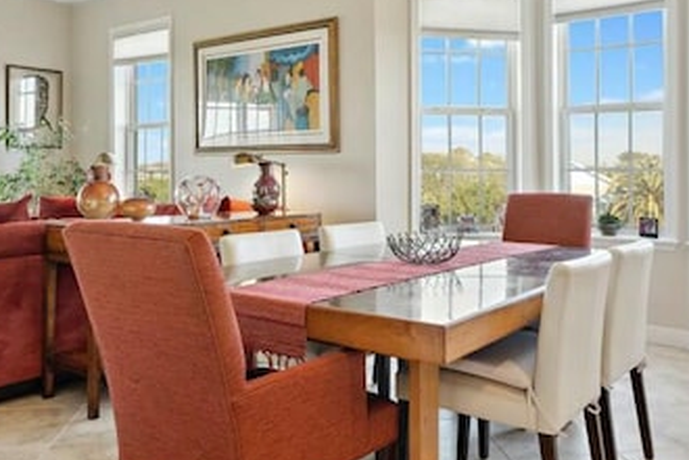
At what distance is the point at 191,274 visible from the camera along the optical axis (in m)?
1.47

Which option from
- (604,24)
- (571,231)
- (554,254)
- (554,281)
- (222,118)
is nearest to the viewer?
(554,281)

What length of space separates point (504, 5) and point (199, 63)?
2.68 m

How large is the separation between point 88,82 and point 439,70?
13.0 feet

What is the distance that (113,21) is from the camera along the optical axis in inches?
254

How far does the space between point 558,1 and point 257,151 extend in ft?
8.44

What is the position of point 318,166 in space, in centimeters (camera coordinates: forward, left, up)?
(485, 18, 48)

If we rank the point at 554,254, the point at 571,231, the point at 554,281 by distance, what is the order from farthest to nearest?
the point at 571,231 → the point at 554,254 → the point at 554,281

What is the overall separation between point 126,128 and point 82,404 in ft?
12.5

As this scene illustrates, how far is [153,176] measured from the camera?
6445mm

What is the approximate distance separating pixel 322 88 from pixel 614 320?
3.10 m

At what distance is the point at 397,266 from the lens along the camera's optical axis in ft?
8.31

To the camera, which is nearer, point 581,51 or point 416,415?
point 416,415

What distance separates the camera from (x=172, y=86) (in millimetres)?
5920

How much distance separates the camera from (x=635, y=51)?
4.10 meters

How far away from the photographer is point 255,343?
79.1 inches

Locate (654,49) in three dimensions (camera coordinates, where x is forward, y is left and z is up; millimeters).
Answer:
(4021, -2039, 1184)

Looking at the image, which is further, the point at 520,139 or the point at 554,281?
the point at 520,139

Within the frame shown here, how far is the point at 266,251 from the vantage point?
2.91m

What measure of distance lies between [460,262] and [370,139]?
6.61 feet

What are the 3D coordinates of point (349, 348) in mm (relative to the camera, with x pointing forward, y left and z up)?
(1833, -21, -316)

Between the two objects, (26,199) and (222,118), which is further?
(222,118)

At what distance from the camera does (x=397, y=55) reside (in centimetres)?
445
